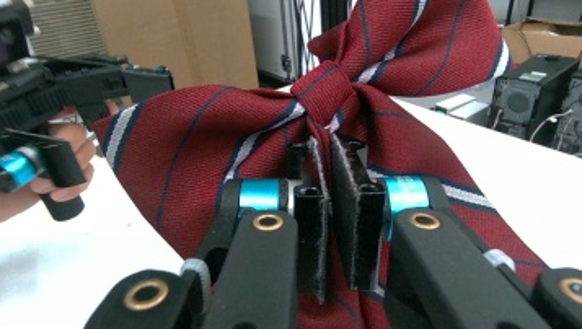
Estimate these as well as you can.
The distance between the lens and the knot located at [325, 87] is 4.1 in.
Of the spot at pixel [289, 38] and the spot at pixel [525, 12], the camera is farther from the spot at pixel [525, 12].
The spot at pixel [136, 175] is at a depth of 4.0 in.
